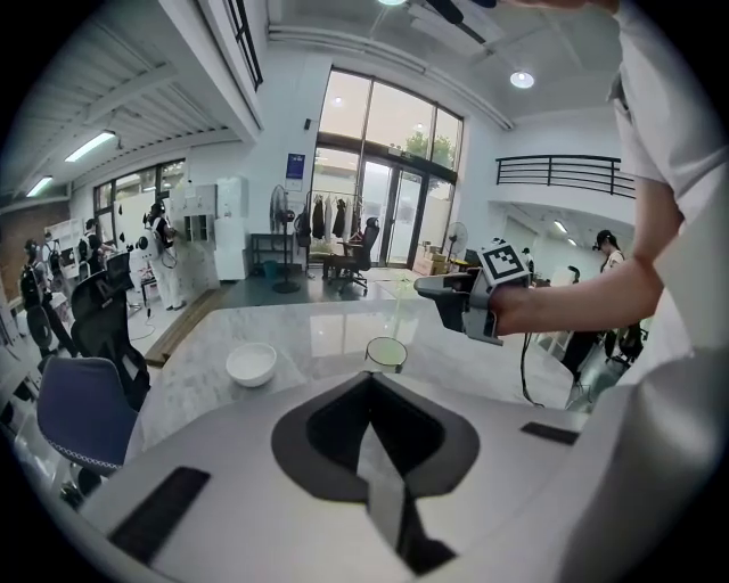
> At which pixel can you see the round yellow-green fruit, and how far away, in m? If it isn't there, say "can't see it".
can't see it
> Is the spot at (408, 196) farther from the camera than the bowl? (yes/no)
If it isn't there, say "can't see it".
Yes
> Find any cup and give the pixel. If it isn't there, say "can't see it".
(385, 353)
